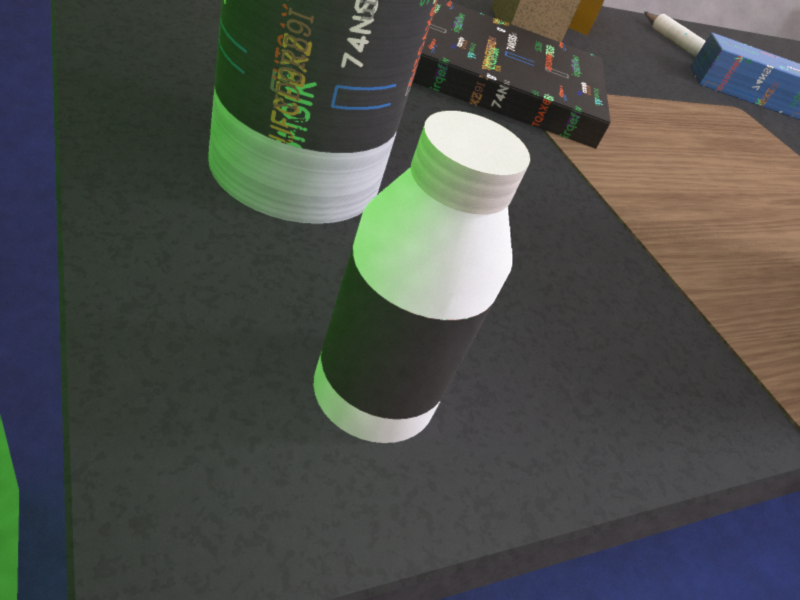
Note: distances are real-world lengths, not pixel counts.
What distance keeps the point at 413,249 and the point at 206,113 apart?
221mm

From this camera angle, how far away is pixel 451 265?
0.18 metres

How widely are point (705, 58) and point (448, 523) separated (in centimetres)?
57.9

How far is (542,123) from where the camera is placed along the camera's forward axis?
44.3 centimetres

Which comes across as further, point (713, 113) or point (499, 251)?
point (713, 113)

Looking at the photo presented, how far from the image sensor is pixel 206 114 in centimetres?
34.7

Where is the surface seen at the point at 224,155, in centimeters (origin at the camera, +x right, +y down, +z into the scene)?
(-8.1, -6.6, 29.6)

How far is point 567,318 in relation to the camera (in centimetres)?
31.0

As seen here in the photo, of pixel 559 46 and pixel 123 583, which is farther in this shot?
pixel 559 46

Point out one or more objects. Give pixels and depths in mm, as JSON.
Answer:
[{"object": "bottle", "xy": [420, 279], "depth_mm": 178}, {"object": "marker", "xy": [675, 32], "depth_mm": 683}]

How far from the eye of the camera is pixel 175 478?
0.20 metres

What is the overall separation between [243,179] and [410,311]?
0.14 m

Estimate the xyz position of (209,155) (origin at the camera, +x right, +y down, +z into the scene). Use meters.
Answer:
(-0.093, -0.071, 0.315)

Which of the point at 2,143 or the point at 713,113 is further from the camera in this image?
the point at 2,143

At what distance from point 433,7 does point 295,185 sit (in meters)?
0.10

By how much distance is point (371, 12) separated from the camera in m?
0.24

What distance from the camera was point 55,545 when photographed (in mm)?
980

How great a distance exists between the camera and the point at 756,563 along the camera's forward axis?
4.332ft
